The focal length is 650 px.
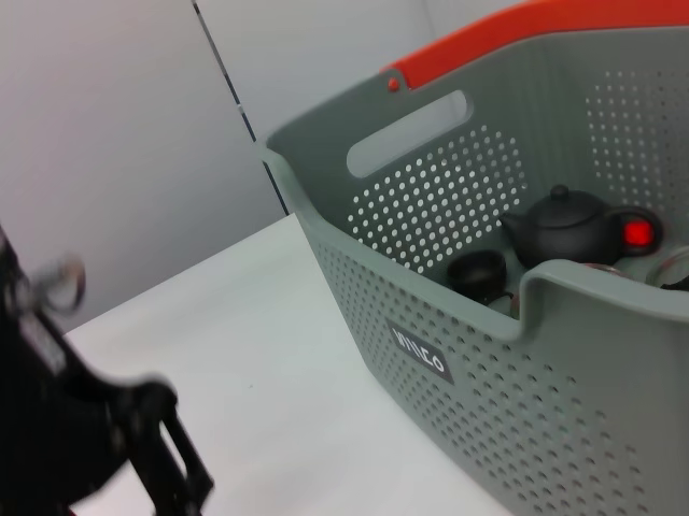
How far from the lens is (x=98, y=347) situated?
68.5cm

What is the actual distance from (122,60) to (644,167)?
2.145 feet

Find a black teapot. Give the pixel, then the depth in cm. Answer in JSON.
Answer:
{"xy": [565, 228], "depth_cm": 48.0}

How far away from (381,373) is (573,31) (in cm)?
27.6

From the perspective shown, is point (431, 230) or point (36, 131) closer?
point (431, 230)

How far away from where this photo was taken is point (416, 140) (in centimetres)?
94.9

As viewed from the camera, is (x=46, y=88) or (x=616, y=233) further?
(x=46, y=88)

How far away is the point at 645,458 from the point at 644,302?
7.5cm

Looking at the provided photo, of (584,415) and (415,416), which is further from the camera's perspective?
(415,416)

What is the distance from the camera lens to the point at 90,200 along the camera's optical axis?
2.894 feet

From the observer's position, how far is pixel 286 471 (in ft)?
1.42

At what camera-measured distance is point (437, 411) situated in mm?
353

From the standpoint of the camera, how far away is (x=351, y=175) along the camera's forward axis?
47.3cm

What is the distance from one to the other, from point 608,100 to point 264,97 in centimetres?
55.8

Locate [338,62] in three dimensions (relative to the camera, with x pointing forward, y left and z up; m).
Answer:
(0.902, 0.017, 0.276)

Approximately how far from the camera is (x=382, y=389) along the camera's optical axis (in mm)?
467

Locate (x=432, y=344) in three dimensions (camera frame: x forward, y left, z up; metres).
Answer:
(0.306, -0.038, -0.039)

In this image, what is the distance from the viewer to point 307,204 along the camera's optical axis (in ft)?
1.23

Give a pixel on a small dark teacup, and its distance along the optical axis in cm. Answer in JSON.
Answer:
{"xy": [476, 270], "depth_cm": 51.9}
